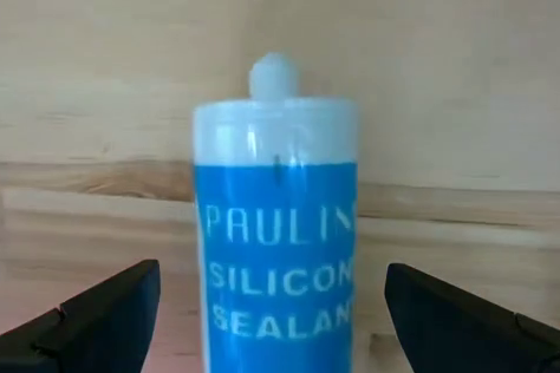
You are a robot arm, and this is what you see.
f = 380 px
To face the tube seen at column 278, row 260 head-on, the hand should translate 2mm to the left and 11mm up.
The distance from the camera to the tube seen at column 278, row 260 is 98mm.
